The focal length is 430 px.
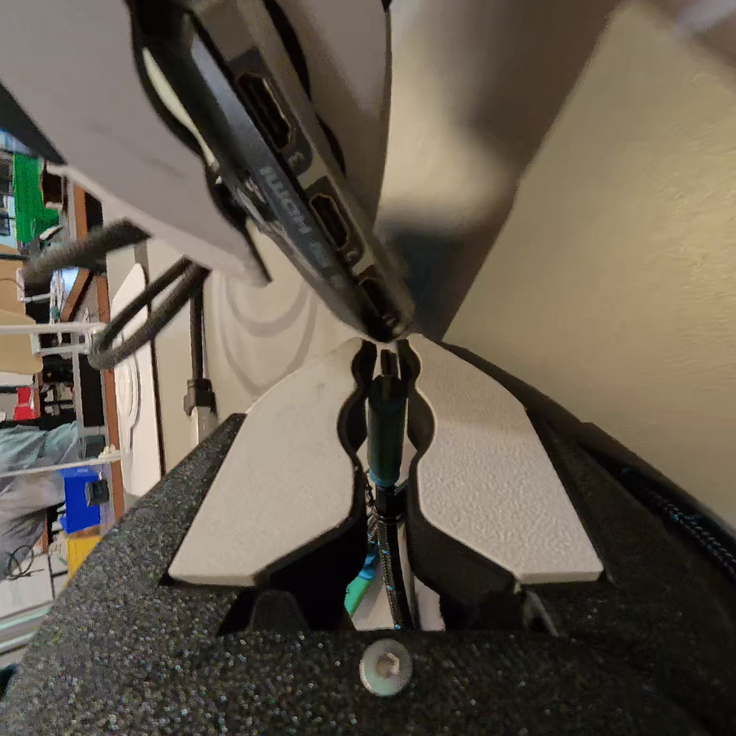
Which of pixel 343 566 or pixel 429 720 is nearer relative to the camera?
pixel 429 720

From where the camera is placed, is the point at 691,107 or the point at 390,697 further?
the point at 691,107

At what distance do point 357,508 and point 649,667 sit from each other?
45mm

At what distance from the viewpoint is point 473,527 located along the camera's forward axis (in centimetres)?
6.9

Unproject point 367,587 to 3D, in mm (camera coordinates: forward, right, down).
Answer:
(159, 0, 82)

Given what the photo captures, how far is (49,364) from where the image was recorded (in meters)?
3.004

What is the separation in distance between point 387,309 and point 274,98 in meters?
0.058

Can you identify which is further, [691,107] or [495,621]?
[691,107]

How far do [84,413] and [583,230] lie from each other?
1716 millimetres

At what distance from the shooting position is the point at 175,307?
6.13 inches

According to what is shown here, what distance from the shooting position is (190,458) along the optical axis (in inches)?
3.34

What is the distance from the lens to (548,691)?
1.81 inches

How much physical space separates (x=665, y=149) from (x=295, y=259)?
0.295 ft

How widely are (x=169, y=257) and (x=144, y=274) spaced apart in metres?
0.068

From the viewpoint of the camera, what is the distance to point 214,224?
0.110 meters

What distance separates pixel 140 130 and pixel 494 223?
0.295 ft

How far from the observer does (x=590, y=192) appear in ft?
0.337

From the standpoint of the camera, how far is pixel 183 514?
7.4 cm

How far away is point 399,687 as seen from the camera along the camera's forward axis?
4.8cm

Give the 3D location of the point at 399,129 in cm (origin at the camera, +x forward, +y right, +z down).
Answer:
(15.3, 1.2, -8.5)

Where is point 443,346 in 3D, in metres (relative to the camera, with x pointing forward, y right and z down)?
(0.140, 0.025, -0.007)
